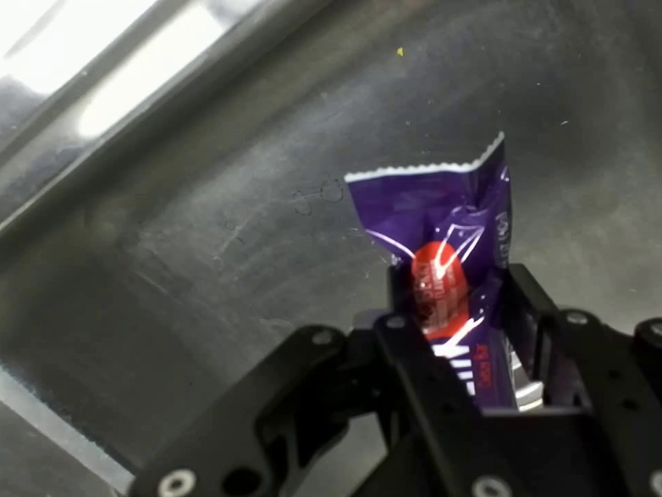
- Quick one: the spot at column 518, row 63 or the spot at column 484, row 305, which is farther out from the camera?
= spot at column 518, row 63
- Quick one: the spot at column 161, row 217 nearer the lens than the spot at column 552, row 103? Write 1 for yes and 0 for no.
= 0
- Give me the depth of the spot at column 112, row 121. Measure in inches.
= 7.7
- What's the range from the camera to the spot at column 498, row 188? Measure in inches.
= 5.7
